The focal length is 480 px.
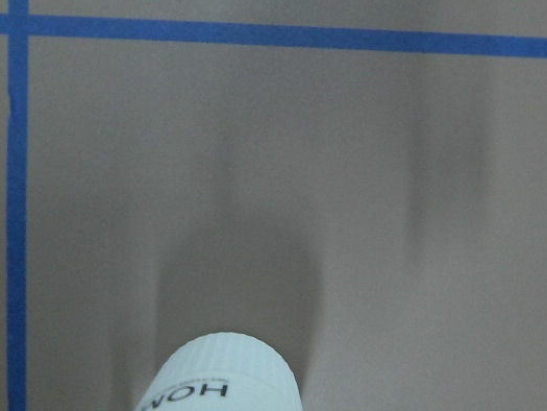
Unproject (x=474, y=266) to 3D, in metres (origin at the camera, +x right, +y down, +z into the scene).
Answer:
(0.104, 0.032, 0.248)

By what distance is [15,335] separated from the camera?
0.249 metres

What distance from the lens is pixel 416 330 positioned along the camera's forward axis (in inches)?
9.83

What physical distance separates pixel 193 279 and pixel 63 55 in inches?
5.06

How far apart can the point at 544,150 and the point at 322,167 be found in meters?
0.113

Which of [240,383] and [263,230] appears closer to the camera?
[240,383]

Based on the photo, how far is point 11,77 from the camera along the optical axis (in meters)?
0.242

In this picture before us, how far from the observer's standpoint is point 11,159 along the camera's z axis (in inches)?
9.61

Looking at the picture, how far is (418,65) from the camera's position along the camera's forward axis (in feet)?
0.793

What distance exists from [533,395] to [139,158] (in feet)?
0.792

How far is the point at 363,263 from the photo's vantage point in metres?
0.248

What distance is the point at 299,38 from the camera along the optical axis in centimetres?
24.1

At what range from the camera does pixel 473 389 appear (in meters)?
0.252

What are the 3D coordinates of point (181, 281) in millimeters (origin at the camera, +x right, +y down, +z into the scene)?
(-47, 39, 248)

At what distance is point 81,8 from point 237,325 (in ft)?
0.579

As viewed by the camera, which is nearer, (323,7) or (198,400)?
(198,400)

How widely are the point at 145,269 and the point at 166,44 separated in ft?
0.373

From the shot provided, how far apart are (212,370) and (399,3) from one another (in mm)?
194

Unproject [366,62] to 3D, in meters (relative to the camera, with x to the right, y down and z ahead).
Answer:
(0.046, -0.071, 0.242)

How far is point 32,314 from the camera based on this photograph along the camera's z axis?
24.9 centimetres

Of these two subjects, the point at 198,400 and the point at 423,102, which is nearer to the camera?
the point at 198,400
